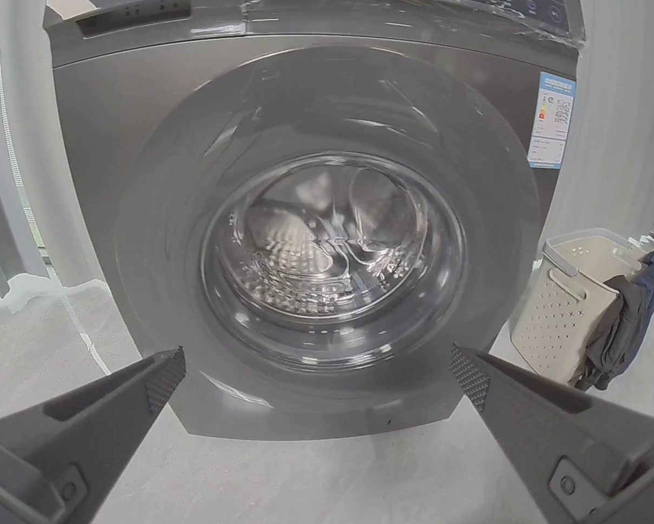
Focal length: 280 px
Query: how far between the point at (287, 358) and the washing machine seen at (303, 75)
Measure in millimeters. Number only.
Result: 344
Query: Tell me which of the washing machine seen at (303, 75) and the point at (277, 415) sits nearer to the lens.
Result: washing machine seen at (303, 75)
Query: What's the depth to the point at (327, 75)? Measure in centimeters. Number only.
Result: 18.5
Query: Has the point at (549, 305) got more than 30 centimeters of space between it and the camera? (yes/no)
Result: yes
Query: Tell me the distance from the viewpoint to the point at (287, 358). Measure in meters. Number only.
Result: 0.389
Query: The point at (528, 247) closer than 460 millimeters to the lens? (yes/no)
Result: yes
